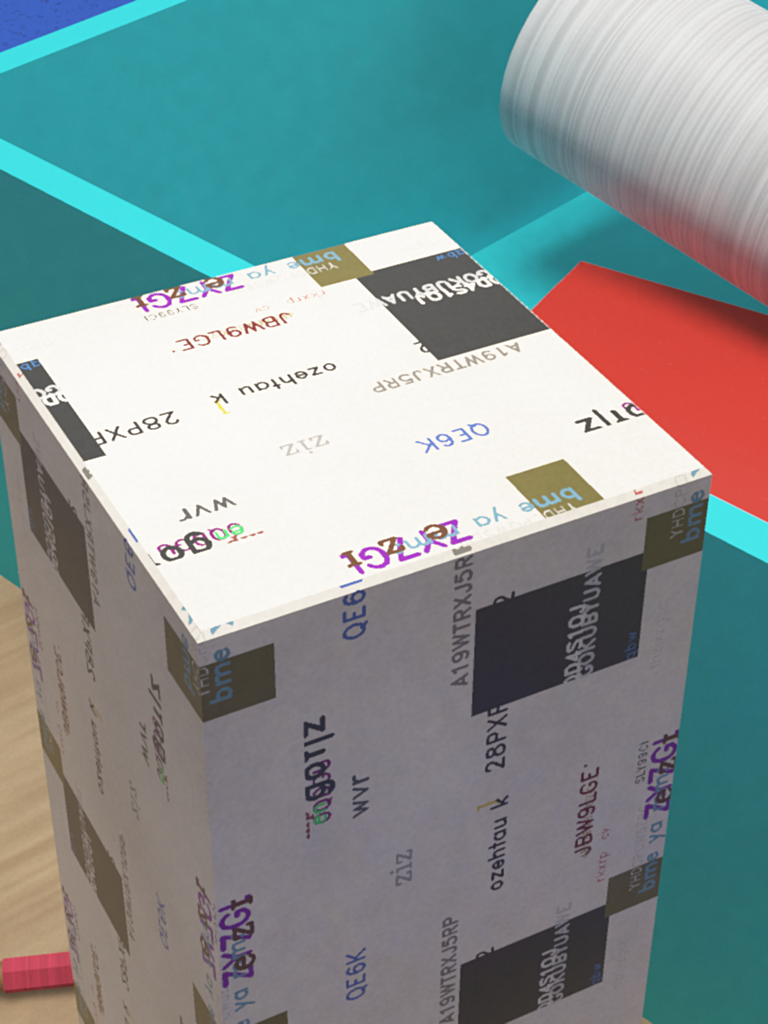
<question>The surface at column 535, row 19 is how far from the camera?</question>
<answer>In camera coordinates, the surface at column 535, row 19 has a depth of 54.1 cm.</answer>
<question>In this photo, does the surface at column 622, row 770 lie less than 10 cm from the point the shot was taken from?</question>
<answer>no</answer>
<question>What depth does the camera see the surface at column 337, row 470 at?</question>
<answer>The scene depth at the surface at column 337, row 470 is 23.4 cm.</answer>
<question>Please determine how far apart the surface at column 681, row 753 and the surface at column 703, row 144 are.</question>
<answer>A straight line from the surface at column 681, row 753 to the surface at column 703, row 144 would be 22.0 cm long.</answer>
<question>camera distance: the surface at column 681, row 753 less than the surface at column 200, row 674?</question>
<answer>no</answer>
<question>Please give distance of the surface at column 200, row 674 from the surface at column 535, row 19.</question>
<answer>Taking depth into account, the surface at column 200, row 674 and the surface at column 535, row 19 are 36.6 cm apart.</answer>
